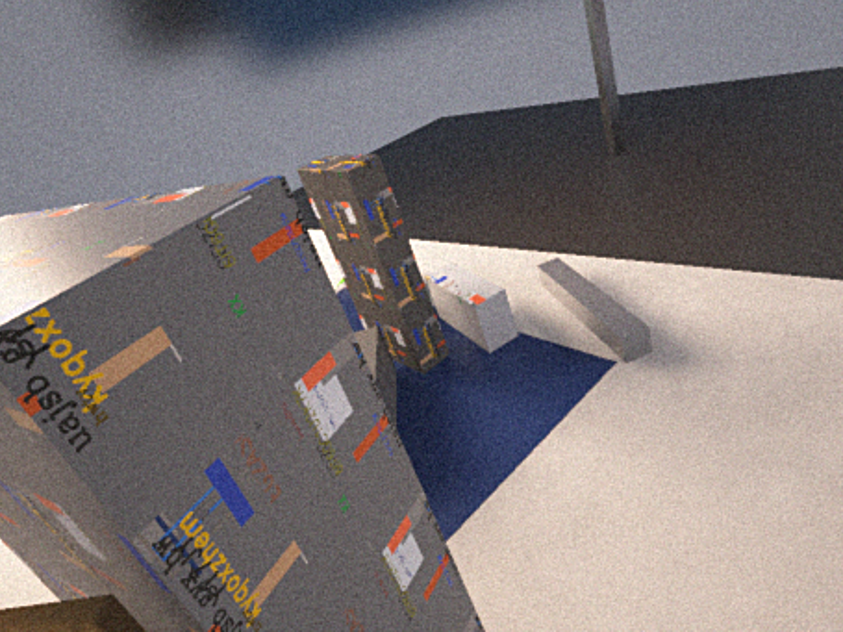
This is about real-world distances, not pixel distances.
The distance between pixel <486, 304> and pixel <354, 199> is 148 millimetres.
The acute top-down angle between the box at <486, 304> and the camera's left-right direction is 63°.
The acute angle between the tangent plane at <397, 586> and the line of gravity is 0°.
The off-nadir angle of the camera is 62°.
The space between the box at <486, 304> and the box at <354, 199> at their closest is 26 millimetres.
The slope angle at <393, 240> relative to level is 90°.
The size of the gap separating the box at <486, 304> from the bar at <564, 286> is 57 millimetres.
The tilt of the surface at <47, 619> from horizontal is 0°.
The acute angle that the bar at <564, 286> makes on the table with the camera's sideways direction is 77°.
